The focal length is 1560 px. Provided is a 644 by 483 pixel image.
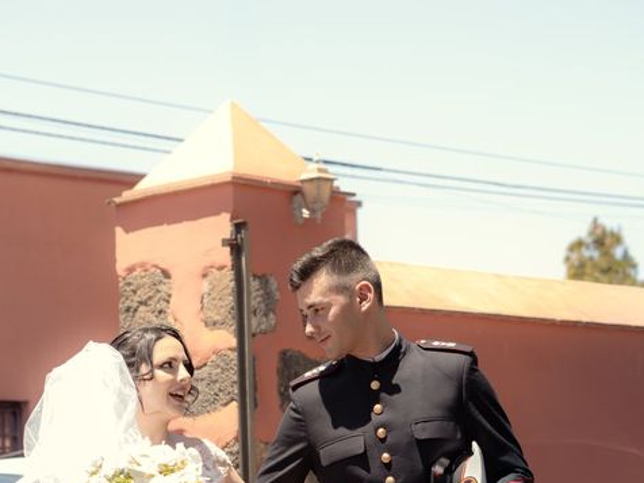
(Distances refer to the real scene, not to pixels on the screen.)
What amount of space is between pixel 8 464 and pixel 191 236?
1.96 meters

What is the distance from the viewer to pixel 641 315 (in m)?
13.5

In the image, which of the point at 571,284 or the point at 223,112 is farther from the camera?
the point at 571,284

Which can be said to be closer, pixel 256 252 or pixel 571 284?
pixel 256 252

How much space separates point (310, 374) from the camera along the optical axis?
5.18 meters

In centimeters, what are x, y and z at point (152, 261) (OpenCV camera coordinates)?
(-102, 12, 930)

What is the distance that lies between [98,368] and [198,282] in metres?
3.77

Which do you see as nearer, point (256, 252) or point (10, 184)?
point (256, 252)

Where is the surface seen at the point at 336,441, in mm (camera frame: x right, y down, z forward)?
(45, 636, 4960)

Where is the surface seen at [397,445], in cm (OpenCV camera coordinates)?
(23, 64, 486)

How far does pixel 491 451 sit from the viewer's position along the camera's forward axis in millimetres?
4833

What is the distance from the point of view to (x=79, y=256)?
18.5 m

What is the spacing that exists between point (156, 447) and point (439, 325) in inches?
249

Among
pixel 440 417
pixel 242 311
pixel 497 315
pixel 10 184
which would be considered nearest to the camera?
pixel 440 417

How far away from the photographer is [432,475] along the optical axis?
4.78m

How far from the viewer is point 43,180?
18393 millimetres

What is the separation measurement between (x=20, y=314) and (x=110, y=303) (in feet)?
4.33

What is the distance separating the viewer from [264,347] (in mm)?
9078

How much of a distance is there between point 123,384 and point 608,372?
8084 millimetres

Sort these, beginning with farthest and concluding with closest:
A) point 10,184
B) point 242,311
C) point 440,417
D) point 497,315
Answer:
point 10,184 > point 497,315 > point 242,311 > point 440,417

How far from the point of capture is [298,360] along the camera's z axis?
30.4 ft

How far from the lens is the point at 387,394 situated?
4983mm

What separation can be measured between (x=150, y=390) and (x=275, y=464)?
0.58 m
